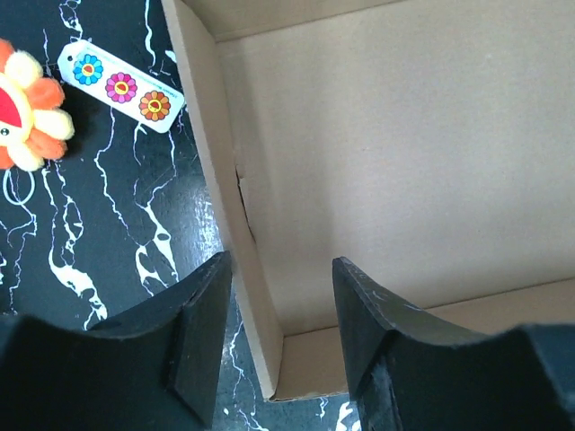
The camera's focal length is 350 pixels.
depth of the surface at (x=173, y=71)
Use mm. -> 200 millimetres
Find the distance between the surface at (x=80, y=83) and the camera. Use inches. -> 7.9 inches
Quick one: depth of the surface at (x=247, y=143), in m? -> 0.204 metres
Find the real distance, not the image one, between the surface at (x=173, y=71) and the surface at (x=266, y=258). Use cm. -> 12.1 centimetres
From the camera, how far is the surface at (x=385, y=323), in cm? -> 7.3 centimetres
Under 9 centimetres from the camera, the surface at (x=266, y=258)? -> no
